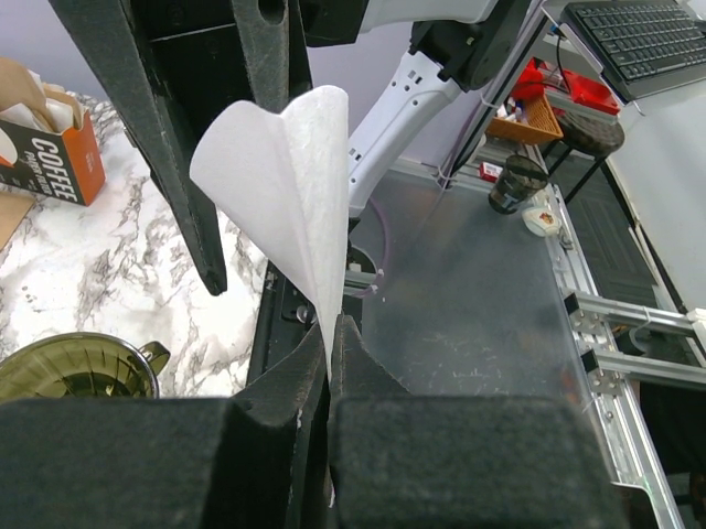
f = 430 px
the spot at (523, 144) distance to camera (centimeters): 104
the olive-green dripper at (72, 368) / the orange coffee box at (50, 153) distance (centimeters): 34
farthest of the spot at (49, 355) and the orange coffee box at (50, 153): orange coffee box at (50, 153)
